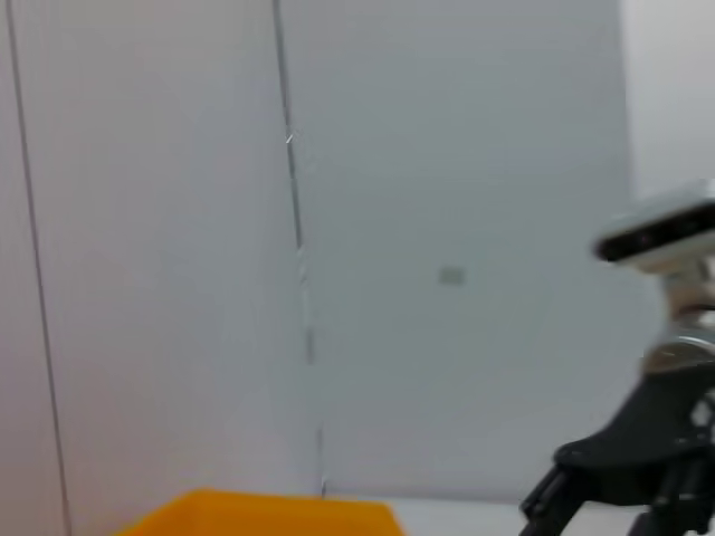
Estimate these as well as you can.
> Which of the surface at (503, 116) and the surface at (25, 469) is at the greater distance from the camera?
(A) the surface at (503, 116) (B) the surface at (25, 469)
(A)
> What depth does the camera see the surface at (489, 283) at?
(A) 19.8 inches (B) 12.8 inches (C) 30.6 inches
(C)
> Find out if the surface at (27, 348) is farther than 30 inches from the camera
(A) Yes (B) No
(B)
> How long would a straight line from the surface at (25, 469) to the surface at (503, 116) be?
(A) 22.6 inches (B) 14.4 inches (C) 35.5 inches
(A)
> camera to the surface at (454, 479) distance pls
(A) 15.4 inches (B) 65.8 inches (C) 31.8 inches
(C)
> From this vantage point, how far off is the surface at (524, 274)?
(A) 20.2 inches (B) 30.0 inches
(B)
> Can you tell how far the surface at (408, 149) is from the camera?
(A) 15.6 inches (B) 129.3 inches (C) 63.8 inches (D) 31.5 inches
(D)
